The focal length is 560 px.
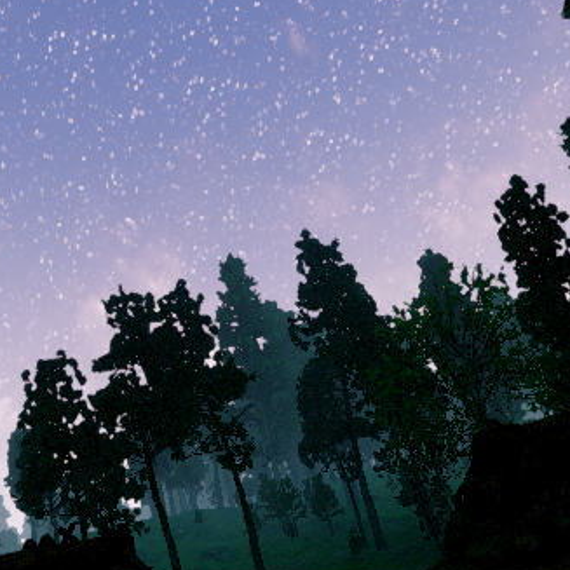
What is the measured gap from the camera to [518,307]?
41339 mm

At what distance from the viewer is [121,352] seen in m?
62.1

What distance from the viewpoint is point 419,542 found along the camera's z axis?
208ft

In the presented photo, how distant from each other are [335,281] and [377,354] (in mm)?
11998

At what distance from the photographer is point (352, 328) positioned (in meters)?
72.6

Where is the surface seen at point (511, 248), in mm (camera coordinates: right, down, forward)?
(17583, -2772, 43477)

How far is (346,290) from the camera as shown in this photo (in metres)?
76.3

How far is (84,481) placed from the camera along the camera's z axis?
67.8m

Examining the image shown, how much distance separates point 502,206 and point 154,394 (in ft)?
137

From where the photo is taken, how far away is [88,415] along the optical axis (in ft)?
185

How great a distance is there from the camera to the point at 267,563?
7209 centimetres

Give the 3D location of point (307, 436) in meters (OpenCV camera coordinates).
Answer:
(3.02, 20.50, 73.79)

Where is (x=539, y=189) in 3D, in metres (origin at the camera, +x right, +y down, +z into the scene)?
(20.31, -7.57, 45.05)

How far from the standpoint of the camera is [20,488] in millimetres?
53231
